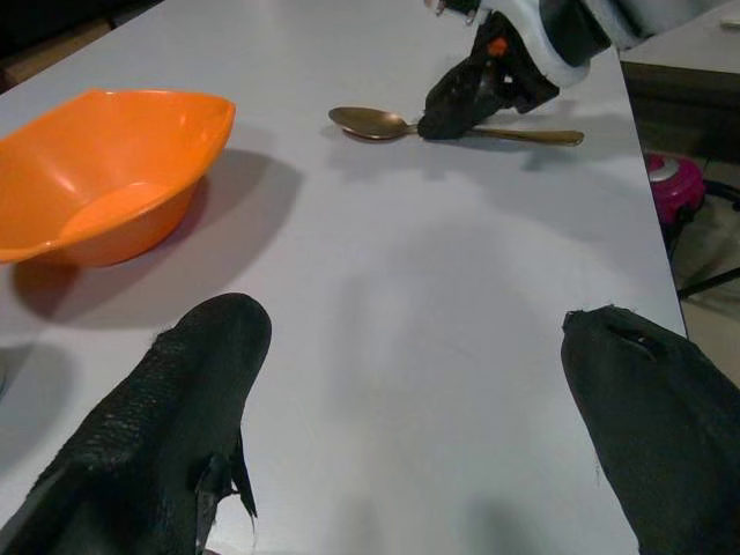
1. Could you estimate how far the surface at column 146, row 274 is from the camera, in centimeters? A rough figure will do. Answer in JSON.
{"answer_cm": 29}
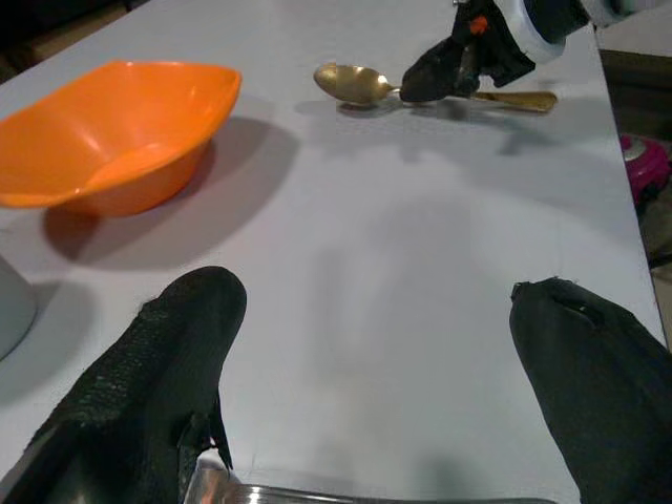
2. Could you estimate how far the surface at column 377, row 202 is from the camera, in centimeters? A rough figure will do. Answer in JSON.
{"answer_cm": 28}
